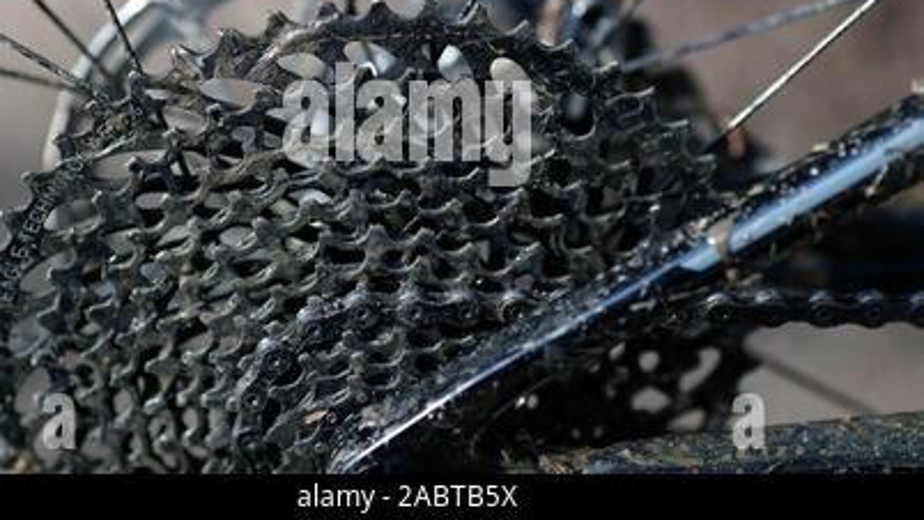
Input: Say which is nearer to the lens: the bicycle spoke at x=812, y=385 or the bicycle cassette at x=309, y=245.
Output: The bicycle cassette
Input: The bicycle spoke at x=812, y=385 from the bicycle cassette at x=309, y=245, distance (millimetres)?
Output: 246 millimetres
